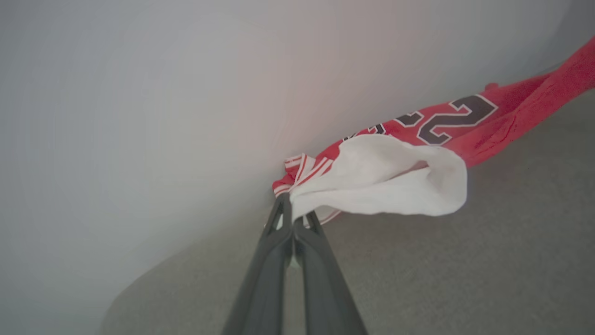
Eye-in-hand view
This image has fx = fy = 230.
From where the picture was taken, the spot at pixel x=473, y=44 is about 330 millimetres away.
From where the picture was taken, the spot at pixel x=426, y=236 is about 234 millimetres away.
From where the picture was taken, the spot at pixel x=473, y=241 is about 218 millimetres away.
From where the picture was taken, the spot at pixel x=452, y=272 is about 207 millimetres away.
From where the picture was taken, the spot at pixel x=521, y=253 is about 199 millimetres away.
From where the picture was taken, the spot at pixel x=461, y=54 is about 336 millimetres away.
